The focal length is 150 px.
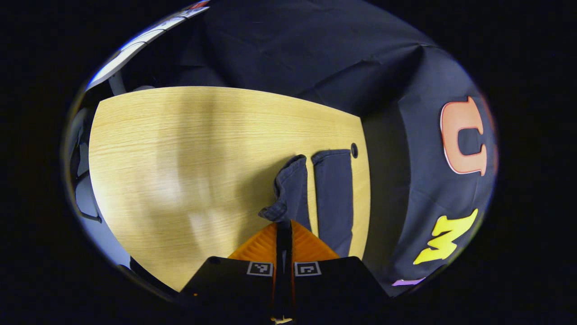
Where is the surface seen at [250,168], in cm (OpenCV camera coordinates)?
(-5.9, 0.5, 22.6)

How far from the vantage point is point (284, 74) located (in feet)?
1.925

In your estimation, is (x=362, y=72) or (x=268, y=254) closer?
(x=268, y=254)

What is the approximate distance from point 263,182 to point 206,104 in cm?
17.4

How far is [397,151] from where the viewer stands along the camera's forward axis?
0.443m

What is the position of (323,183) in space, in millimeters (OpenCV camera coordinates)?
(85, 49, 328)

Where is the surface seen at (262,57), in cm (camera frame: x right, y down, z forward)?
(-11.7, -58.1, 49.5)

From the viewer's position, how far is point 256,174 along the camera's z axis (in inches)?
9.12

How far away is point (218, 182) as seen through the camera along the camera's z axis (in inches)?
7.57

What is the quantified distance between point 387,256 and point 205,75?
1.553 meters

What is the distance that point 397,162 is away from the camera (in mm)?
448

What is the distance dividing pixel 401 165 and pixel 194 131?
0.638 metres

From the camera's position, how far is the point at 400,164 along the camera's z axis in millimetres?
437

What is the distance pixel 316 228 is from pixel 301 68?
28.72 inches

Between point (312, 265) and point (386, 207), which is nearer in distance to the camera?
point (312, 265)

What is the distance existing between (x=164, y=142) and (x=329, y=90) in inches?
28.85

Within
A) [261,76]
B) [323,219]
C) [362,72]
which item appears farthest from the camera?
[261,76]

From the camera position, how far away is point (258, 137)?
0.237 m

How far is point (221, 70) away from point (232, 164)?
773mm

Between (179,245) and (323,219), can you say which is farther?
(323,219)

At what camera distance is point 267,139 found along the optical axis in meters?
0.249

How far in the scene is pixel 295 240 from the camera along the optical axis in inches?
4.08

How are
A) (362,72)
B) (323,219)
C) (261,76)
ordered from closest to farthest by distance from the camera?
1. (323,219)
2. (362,72)
3. (261,76)
